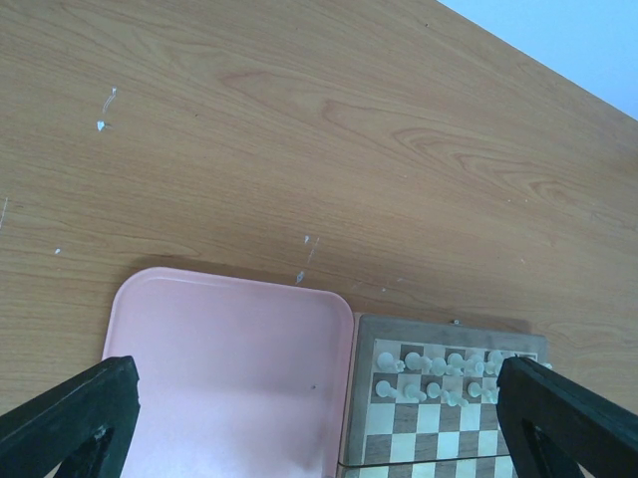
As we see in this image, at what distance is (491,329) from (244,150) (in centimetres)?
35.0

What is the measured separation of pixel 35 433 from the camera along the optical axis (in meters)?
0.06

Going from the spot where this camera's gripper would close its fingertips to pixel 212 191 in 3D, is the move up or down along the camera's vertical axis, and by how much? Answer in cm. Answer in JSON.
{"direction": "up", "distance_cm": 7.9}

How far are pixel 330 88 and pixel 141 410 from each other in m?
0.35

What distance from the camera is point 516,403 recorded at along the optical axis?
8.7cm

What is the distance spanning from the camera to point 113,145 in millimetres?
320

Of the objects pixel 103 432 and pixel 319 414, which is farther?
pixel 319 414

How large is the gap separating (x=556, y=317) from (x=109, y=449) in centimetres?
61.1

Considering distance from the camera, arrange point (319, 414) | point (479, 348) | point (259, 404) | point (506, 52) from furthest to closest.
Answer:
point (506, 52) → point (479, 348) → point (319, 414) → point (259, 404)

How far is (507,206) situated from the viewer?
1.708 ft

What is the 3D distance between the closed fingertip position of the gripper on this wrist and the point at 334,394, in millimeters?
316

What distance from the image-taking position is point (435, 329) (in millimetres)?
422

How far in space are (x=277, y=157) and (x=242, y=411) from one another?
23.9 cm

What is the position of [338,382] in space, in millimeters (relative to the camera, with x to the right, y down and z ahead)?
(23, 141, 388)

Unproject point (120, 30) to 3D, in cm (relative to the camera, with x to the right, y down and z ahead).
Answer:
(-16.6, -17.9, 32.8)

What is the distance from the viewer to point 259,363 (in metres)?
0.36

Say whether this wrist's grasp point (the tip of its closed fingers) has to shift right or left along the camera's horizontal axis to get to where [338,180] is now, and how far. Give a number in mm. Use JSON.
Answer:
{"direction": "right", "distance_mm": 24}

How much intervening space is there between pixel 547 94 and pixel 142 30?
1.815 feet

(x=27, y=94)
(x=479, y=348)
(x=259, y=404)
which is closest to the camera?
(x=27, y=94)

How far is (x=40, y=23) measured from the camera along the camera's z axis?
11.93 inches

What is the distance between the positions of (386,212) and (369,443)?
0.24 m

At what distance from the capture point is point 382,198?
432mm

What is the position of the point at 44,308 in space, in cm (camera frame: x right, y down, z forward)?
(-20.5, 5.1, 29.2)

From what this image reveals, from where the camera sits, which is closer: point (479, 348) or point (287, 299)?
point (287, 299)

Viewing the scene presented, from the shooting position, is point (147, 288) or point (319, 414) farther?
point (319, 414)

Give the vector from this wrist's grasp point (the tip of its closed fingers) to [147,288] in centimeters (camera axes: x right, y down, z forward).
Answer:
(-14.0, 0.5, 22.6)

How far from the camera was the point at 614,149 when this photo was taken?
0.64 metres
